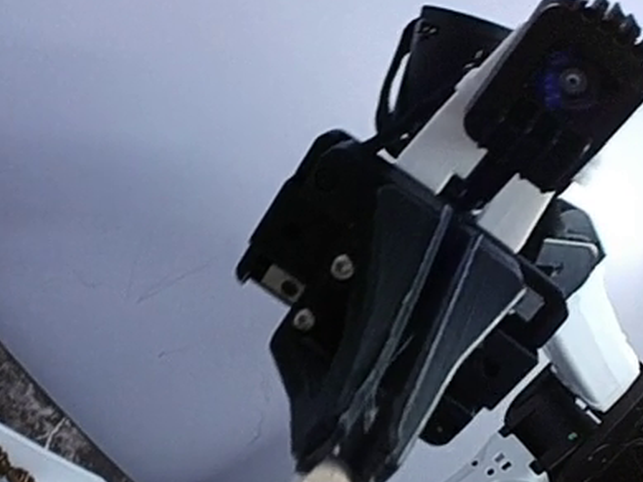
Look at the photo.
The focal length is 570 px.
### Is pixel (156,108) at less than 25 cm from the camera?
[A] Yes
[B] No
B

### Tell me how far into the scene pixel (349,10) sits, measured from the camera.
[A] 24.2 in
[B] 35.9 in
A

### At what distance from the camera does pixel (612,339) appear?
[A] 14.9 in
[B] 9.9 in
A

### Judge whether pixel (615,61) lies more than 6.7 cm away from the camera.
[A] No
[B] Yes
B

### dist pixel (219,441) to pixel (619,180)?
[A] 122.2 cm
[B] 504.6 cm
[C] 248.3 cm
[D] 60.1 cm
D

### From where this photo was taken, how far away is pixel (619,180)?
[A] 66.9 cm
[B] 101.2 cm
A

